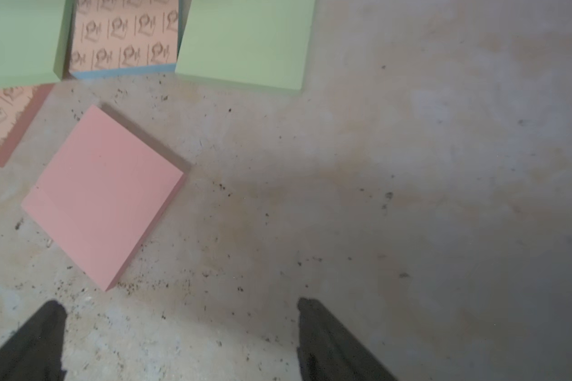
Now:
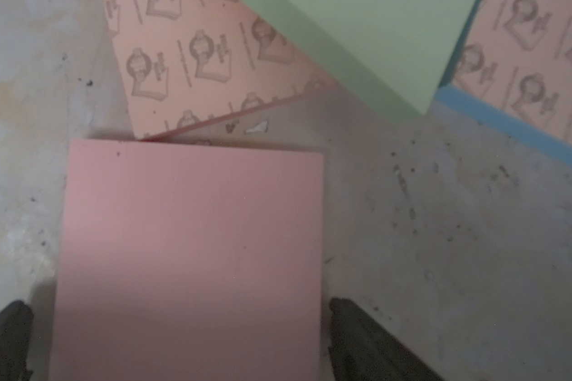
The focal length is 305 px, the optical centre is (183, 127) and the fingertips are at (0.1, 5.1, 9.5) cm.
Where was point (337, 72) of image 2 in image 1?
[31, 82]
